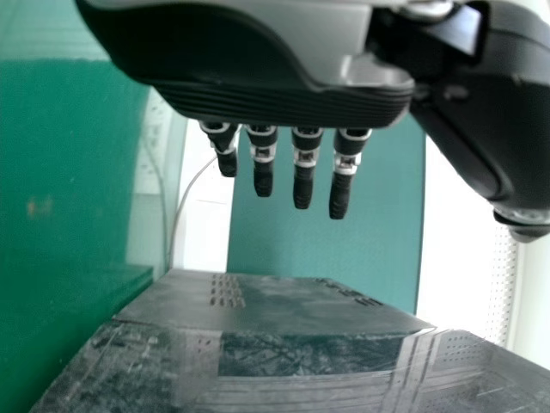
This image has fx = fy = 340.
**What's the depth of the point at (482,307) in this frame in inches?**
29.7

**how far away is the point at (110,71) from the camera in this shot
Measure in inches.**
7.7

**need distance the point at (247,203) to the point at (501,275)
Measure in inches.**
27.8

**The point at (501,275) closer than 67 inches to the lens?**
Yes.

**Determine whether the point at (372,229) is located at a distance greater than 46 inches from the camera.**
No.

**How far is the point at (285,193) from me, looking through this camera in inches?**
25.8

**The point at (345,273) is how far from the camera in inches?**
26.6

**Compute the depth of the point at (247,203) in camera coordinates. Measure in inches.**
25.1

